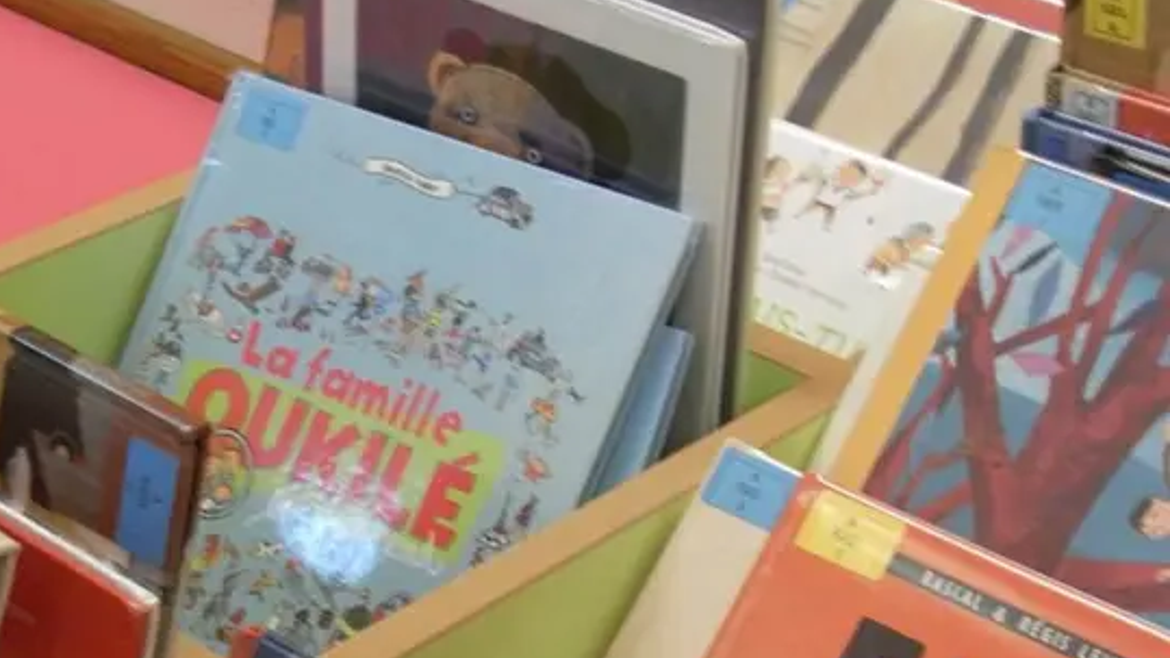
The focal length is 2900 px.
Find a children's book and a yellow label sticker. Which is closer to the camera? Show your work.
Children's book: pixel (387, 355), depth ≈ 146.9 cm
Yellow label sticker: pixel (851, 535), depth ≈ 128.6 cm
Compare the depths: 128.6 < 146.9
Closer to the camera: yellow label sticker
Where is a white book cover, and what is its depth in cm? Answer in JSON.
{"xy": [665, 633], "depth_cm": 134.7}
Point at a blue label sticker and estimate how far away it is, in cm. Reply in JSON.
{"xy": [146, 502], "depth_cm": 121.5}
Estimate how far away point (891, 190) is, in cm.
162.5
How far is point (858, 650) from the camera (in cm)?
127.1
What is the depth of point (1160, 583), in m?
1.314
